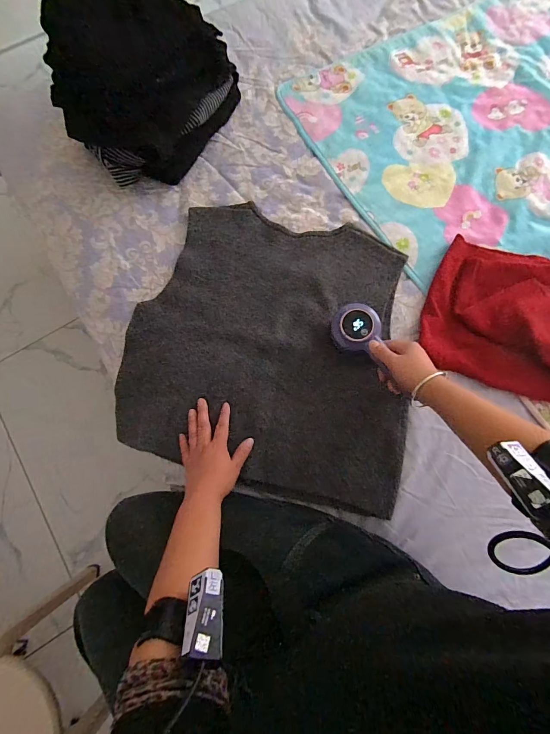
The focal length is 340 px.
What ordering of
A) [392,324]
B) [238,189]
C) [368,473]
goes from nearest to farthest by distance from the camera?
[368,473] < [392,324] < [238,189]

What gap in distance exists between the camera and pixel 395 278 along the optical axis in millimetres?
621

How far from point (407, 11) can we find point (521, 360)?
0.890 meters

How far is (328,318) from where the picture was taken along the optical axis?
59.6 centimetres

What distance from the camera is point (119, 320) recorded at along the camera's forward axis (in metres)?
0.610

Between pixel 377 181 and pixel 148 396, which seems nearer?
pixel 148 396

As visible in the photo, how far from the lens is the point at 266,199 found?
666 mm

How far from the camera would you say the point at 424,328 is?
59.5cm

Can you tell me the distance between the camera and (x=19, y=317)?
115.7 centimetres

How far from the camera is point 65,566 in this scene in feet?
3.110

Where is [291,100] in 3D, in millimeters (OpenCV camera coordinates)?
(35, -573, 735)

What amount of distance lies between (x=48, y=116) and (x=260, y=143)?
1.414 ft

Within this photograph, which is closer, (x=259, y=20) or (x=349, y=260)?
(x=349, y=260)

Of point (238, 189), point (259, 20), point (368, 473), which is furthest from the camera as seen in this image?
point (259, 20)

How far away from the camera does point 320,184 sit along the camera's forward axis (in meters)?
0.679

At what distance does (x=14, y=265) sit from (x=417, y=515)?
4.603ft

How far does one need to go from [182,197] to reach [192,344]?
0.306m

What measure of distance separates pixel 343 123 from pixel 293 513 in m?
0.766

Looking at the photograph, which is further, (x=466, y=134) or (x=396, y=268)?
(x=466, y=134)

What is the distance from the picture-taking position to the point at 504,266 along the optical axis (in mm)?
600

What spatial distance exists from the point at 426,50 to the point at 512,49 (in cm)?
19.7

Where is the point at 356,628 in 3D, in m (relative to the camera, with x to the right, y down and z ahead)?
(0.088, 0.284, 0.371)

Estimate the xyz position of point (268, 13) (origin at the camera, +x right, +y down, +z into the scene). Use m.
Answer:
(-0.015, -0.829, 0.801)
